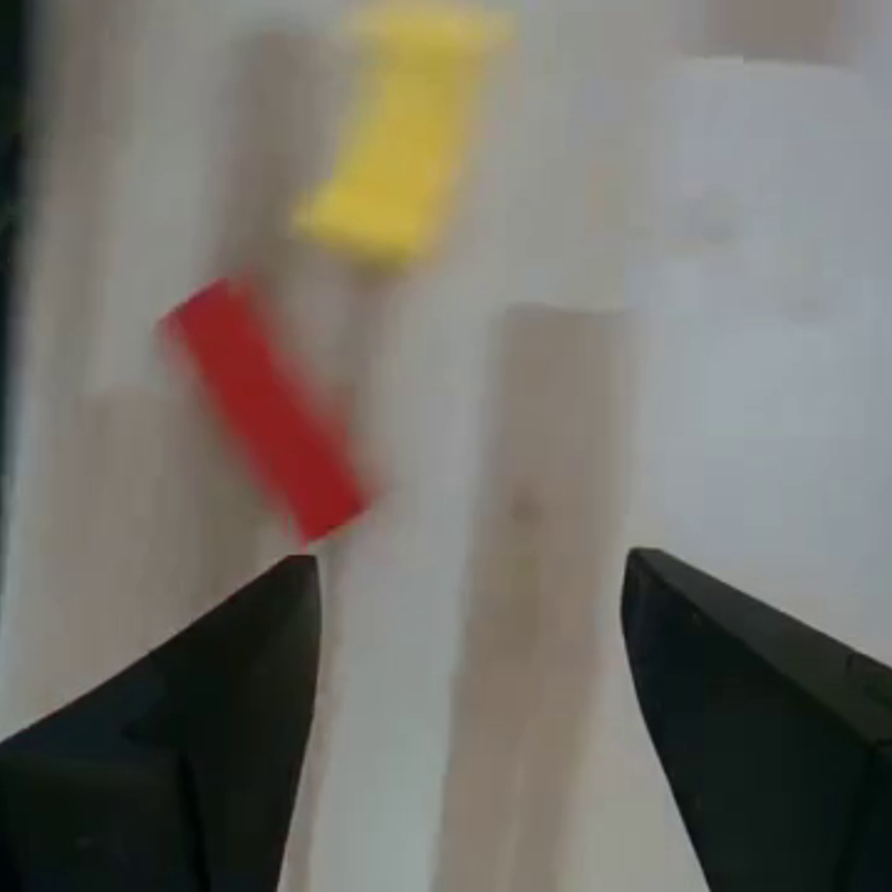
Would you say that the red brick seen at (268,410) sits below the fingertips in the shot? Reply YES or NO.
NO
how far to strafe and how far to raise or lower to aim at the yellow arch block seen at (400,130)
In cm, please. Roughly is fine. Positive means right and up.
-1, 6
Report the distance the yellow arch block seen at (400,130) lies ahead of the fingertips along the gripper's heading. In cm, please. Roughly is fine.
15
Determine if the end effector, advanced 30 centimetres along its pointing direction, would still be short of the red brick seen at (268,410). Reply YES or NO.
NO
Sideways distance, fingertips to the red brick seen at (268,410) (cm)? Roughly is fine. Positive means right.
-5
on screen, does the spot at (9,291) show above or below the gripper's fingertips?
above
